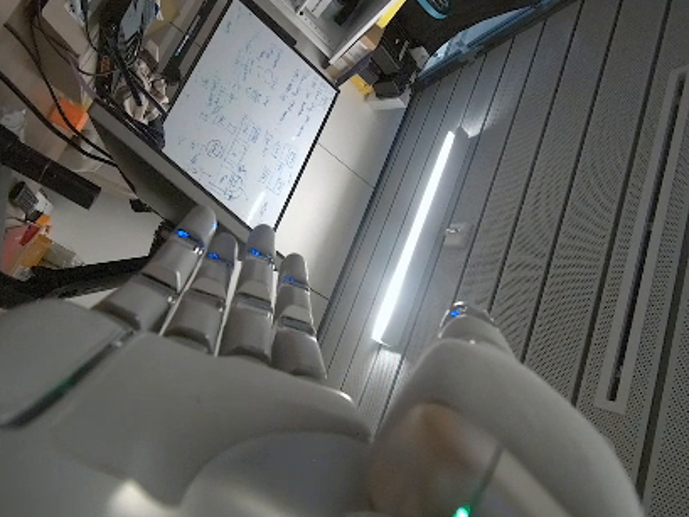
Input: Which one is closer up, the spot at pixel x=290, y=14 or the spot at pixel x=379, y=140?
Output: spot at pixel x=290, y=14
Input: How far into the scene is the spot at pixel x=246, y=214, counting from the camera? I need it in cm.
Output: 207
Input: Is the spot at pixel x=117, y=206 nearer the camera than the spot at pixel x=386, y=135, or is it the reverse?
Output: spot at pixel x=117, y=206
